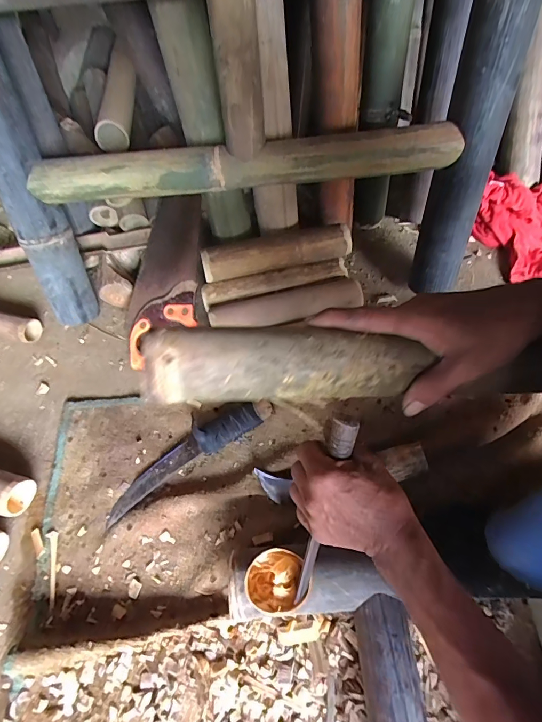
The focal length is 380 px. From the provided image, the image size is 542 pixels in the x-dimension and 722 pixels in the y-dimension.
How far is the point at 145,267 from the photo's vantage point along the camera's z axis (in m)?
0.66

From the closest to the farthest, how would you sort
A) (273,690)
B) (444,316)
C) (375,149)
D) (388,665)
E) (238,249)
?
(444,316) → (388,665) → (273,690) → (375,149) → (238,249)

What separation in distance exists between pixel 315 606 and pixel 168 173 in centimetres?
58.4

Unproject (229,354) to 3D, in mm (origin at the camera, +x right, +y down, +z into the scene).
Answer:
(-34, -5, 311)

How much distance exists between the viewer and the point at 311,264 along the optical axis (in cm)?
66.8

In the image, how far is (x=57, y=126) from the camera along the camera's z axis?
61.2 centimetres

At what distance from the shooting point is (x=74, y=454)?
0.60 meters

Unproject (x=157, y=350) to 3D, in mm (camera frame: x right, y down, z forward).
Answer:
(-91, -9, 303)

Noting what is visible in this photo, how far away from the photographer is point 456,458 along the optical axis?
1.850 ft

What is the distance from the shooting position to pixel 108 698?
0.47 meters

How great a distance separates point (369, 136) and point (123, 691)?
2.561 ft

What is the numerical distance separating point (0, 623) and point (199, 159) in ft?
2.24

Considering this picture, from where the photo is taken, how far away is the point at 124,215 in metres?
0.67

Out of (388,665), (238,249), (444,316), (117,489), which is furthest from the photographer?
(238,249)

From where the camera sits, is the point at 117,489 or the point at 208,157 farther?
the point at 117,489

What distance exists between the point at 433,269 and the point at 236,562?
0.54 metres

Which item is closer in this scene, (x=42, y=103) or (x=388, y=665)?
(x=388, y=665)

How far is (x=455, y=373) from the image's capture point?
31.2cm

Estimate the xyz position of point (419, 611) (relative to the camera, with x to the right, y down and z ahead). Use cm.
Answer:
(12.0, 20.3, 30.8)

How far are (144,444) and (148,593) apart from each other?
20.5cm

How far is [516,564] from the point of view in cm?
30.1

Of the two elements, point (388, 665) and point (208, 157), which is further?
point (208, 157)

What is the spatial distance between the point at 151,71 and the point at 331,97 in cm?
39.2
